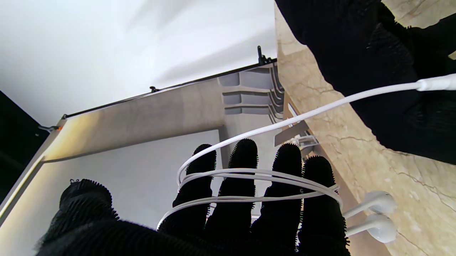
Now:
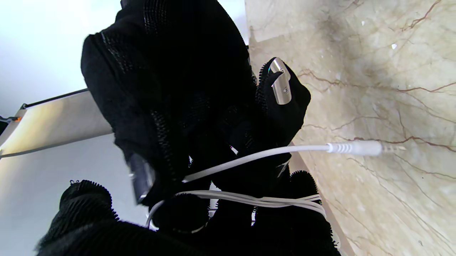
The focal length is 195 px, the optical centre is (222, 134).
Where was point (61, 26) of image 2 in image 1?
[99, 45]
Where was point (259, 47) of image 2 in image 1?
[289, 60]
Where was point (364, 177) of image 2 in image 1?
[421, 193]
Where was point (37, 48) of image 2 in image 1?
[77, 65]
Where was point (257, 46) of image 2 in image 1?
[286, 58]
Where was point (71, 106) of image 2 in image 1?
[106, 117]
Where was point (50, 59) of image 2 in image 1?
[87, 74]
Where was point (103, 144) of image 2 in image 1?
[135, 152]
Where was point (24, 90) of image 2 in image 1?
[62, 102]
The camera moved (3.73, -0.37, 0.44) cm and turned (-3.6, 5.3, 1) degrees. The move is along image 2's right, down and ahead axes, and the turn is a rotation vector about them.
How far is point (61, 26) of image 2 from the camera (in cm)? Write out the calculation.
Same point in image 1: (99, 45)
Lens distortion: small
Without the rotation = (99, 45) rotated by (3.6, -5.3, -1) degrees = (66, 26)
Shift in x = 66 - 61 = 5 px, too small to triangulate
Depth by eye: about 127.7 cm
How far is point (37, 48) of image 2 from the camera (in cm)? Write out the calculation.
Same point in image 1: (77, 65)
Lens distortion: small
Without the rotation = (77, 65) rotated by (3.6, -5.3, -1) degrees = (41, 48)
Shift in x = 41 - 37 = 4 px, too small to triangulate
Depth by eye: about 135.6 cm
